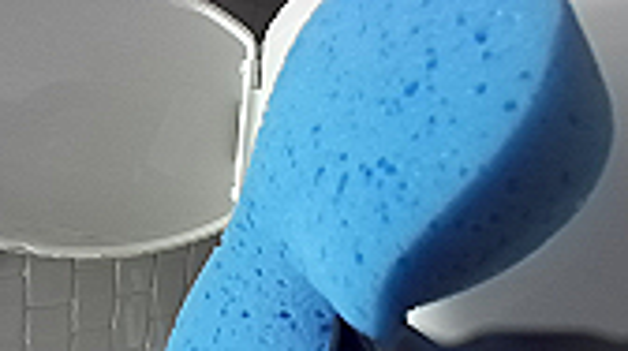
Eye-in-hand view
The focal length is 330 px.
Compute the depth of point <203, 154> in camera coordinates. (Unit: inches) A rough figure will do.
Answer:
About 18 in
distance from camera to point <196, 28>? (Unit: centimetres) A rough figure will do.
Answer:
About 44 cm
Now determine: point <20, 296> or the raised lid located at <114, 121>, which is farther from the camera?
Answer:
Point <20, 296>
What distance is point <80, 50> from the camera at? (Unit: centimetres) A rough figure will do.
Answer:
About 39 cm
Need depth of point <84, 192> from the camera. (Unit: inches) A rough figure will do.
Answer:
About 16 in
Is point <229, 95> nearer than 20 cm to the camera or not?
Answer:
Nope
